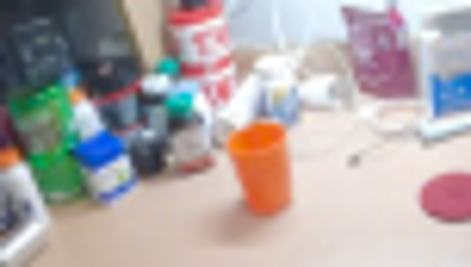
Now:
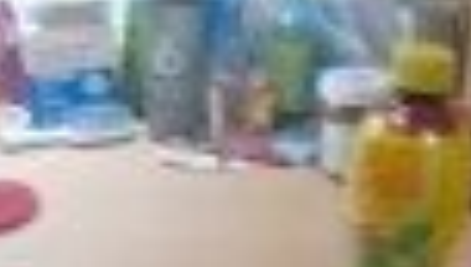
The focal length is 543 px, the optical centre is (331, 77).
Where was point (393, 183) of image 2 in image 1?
out of view
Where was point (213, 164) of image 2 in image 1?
out of view
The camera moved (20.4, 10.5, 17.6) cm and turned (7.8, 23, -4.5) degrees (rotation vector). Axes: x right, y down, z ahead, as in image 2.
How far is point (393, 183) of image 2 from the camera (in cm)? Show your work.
Same point in image 1: out of view, so can't triangulate
Depth ~ 25.8 cm
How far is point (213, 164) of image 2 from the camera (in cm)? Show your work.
Same point in image 1: out of view, so can't triangulate
Depth ~ 58.1 cm
